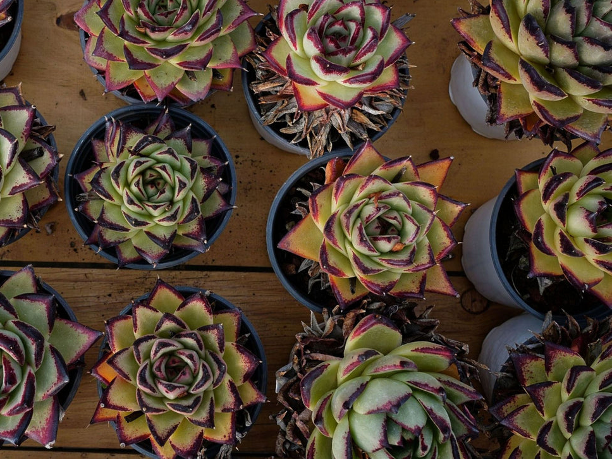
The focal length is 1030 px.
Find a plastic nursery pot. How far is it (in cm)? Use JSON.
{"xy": [140, 122], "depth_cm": 64.1}
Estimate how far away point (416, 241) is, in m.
0.541
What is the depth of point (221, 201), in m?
0.597
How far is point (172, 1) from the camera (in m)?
0.572
